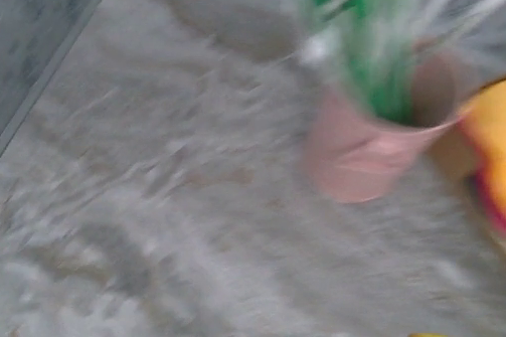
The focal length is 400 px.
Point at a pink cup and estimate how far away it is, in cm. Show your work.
Location: (358, 154)
Edges: (304, 156), (458, 111)
Apparent size = sqrt((458 - 304)^2 + (156 - 111)^2) = 160 px
Actual size ≈ 12.6 cm
Depth = focal length * actual size / apparent size = 400 * 12.6 / 160 = 31.5 cm
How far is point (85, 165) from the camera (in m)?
0.391
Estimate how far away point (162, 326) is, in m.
0.328
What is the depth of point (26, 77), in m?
0.469
